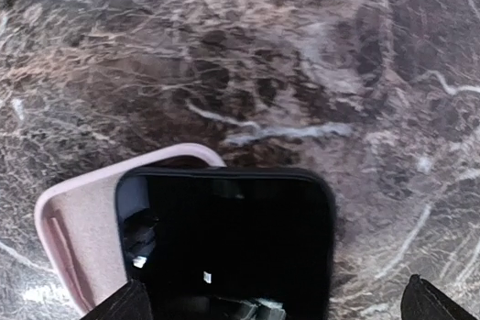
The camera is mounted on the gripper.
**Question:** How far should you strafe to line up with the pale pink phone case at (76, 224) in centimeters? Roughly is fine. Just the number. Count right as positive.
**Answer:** -8

